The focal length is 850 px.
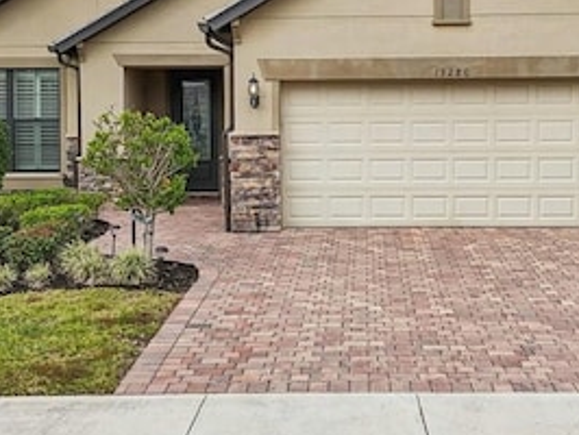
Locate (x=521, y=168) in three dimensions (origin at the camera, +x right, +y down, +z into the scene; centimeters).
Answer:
(386, -83, 1402)

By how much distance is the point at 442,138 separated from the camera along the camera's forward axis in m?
14.1

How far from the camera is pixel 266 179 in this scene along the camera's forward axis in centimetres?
1419

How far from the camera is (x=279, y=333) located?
27.4 ft

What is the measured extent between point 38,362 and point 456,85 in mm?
8848

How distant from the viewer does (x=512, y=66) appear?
13.7 metres

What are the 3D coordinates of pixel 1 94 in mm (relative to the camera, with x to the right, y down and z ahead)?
(-6418, -2778, 19121)

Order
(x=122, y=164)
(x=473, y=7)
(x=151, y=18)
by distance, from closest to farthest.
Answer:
(x=122, y=164) → (x=473, y=7) → (x=151, y=18)

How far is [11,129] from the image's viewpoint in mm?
19185

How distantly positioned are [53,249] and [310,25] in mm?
5855

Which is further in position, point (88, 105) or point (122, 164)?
point (88, 105)

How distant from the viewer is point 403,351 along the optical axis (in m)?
7.74

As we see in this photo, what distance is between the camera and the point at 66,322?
28.5ft

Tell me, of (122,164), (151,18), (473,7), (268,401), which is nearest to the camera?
(268,401)

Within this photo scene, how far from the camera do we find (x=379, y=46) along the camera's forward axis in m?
14.0

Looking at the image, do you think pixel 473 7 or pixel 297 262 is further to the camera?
pixel 473 7

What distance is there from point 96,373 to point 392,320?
3.04m

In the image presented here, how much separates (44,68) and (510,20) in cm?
1050

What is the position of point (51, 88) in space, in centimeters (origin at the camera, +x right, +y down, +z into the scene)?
(-532, -293, 1911)

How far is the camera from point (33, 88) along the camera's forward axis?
19123mm

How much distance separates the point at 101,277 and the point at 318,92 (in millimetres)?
5542

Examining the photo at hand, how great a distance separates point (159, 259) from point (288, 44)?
471 centimetres
